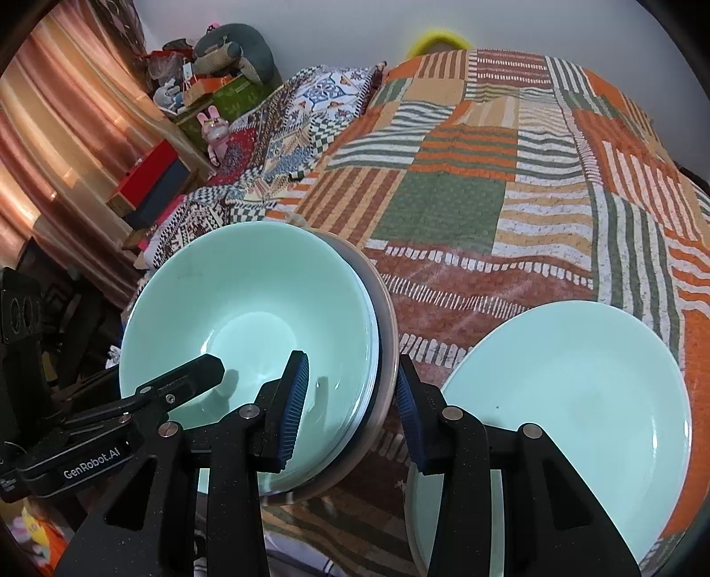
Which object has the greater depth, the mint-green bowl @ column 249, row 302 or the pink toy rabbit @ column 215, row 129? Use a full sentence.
Of the mint-green bowl @ column 249, row 302 and the pink toy rabbit @ column 215, row 129, the one farther from the camera is the pink toy rabbit.

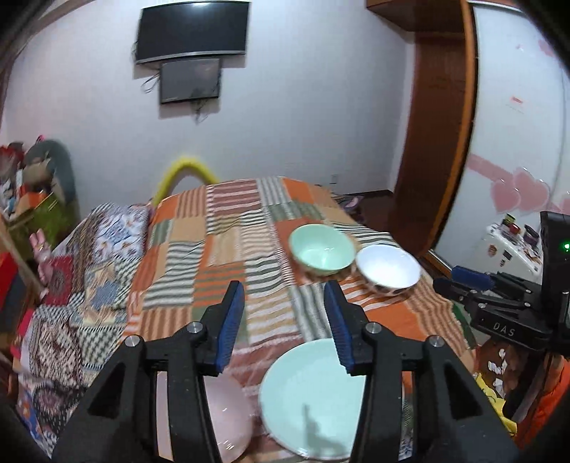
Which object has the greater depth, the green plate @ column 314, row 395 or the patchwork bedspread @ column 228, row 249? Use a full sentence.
Of the green plate @ column 314, row 395 and the patchwork bedspread @ column 228, row 249, the one farther from the camera is the patchwork bedspread.

